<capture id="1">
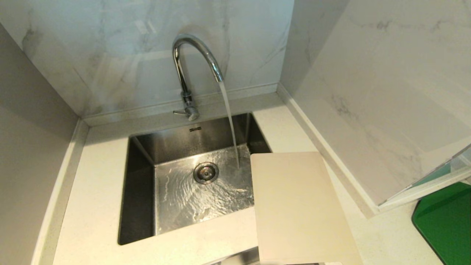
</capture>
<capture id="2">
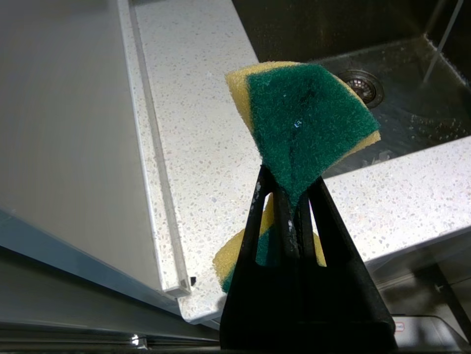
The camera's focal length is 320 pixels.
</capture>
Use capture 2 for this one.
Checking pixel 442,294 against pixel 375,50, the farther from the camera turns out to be pixel 442,294.
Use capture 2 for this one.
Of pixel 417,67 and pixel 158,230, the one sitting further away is pixel 417,67.
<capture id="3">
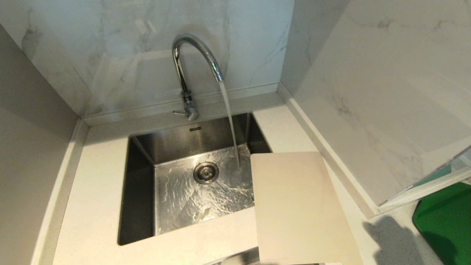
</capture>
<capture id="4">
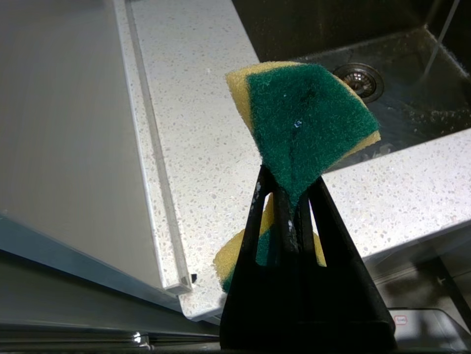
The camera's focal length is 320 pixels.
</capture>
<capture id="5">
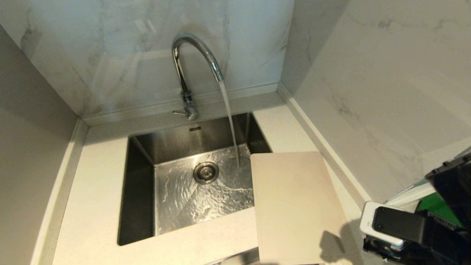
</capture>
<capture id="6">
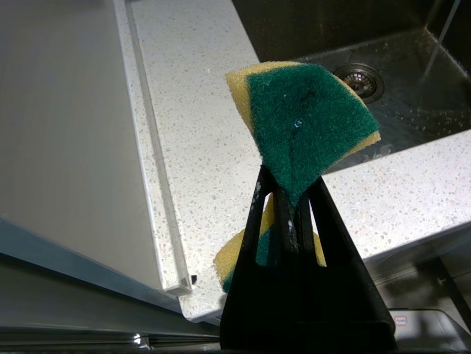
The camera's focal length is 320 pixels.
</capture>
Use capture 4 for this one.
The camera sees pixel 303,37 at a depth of 27.4 in.
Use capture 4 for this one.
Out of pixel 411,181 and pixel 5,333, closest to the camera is pixel 5,333.
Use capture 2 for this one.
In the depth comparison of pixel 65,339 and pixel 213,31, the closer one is pixel 65,339.
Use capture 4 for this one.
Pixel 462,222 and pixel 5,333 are 14.8 in apart.
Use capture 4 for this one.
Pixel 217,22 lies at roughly 17.5 in from the camera.
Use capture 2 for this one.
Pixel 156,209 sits 12.1 in from the camera.
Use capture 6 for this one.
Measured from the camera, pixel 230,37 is 17.0 in away.
